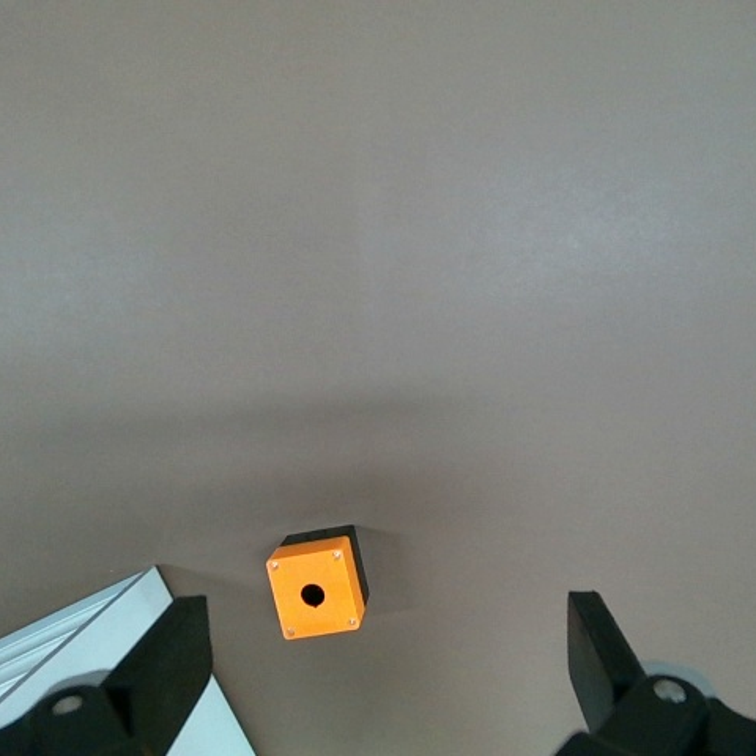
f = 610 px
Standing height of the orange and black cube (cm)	6
